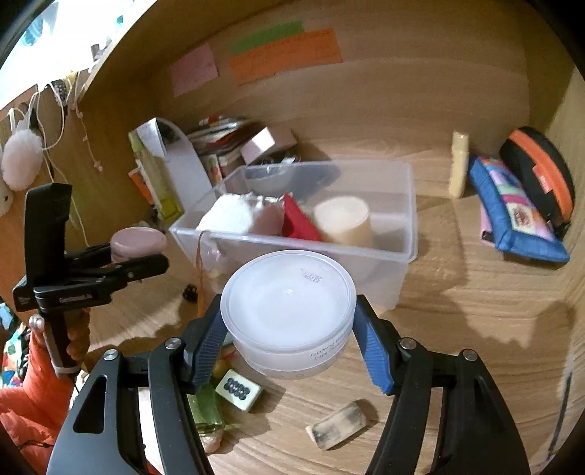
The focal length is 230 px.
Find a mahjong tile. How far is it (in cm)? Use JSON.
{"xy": [240, 389], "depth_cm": 14.5}
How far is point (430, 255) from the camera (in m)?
0.216
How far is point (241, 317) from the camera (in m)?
0.096
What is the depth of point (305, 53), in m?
0.267
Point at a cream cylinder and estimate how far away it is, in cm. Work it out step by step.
Location: (344, 219)
Endpoints: (316, 223), (370, 221)
Span in pixels = √((370 - 316)² + (223 - 221)²) = 54 px
Real span ≈ 4.7 cm
Depth = focal length · real span / span in pixels = 230 · 4.7 / 54 = 20.0 cm
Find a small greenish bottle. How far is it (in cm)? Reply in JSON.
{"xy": [207, 413], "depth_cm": 12.7}
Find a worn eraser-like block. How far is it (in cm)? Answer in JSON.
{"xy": [336, 426], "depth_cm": 11.5}
